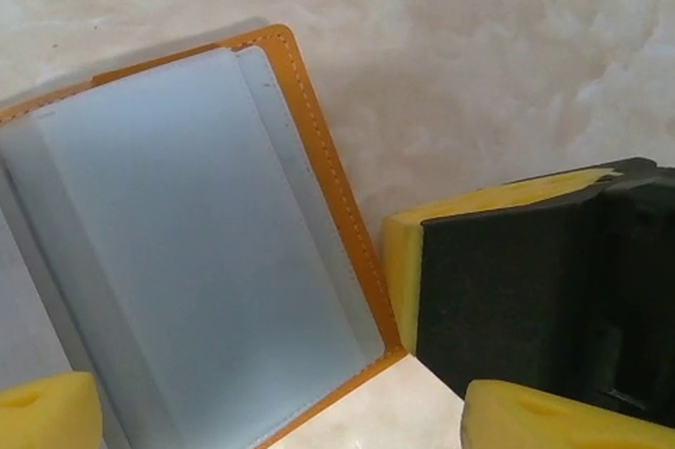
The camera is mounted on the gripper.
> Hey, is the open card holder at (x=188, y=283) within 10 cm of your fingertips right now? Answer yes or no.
Yes
